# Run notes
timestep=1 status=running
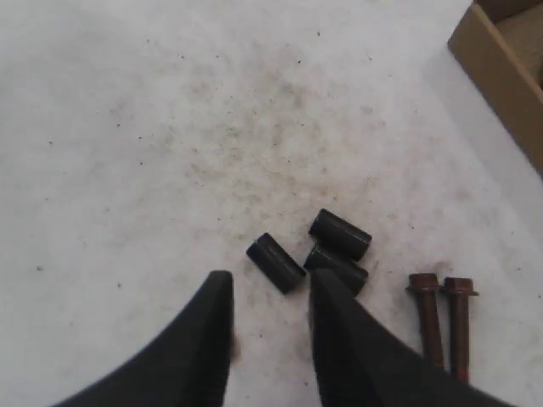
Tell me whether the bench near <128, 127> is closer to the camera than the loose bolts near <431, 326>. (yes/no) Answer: No
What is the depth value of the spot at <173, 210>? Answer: About 26 centimeters
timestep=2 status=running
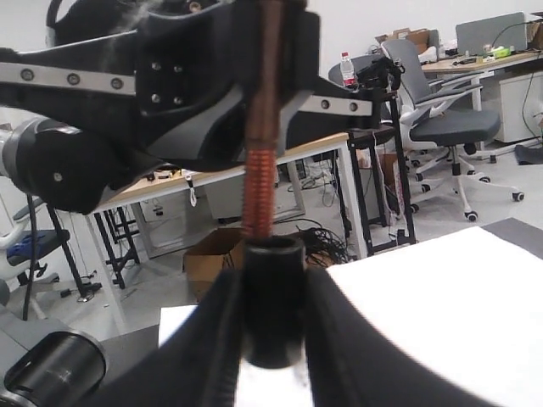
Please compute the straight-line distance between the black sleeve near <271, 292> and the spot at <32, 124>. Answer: About 25 centimeters
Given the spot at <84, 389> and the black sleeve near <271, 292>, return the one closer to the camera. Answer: The black sleeve near <271, 292>
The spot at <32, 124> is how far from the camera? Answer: About 28 centimeters
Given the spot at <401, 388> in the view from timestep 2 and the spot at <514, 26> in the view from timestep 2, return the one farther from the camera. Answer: The spot at <514, 26> in the view from timestep 2
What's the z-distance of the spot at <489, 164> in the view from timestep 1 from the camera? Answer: About 27 centimeters
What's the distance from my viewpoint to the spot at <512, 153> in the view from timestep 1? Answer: About 27 centimeters
